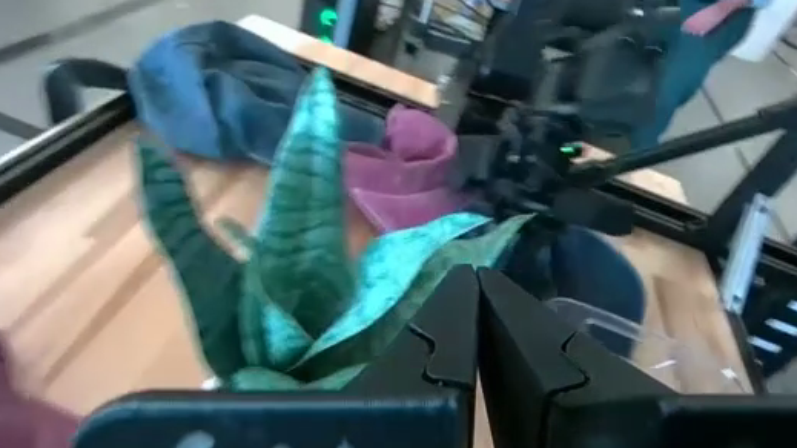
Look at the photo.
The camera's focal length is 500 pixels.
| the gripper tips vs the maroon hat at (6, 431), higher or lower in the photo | Higher. |
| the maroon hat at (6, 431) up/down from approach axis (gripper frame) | 144 millimeters down. |
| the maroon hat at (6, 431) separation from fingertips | 296 millimeters. |
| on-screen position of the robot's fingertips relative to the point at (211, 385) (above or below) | Above. |
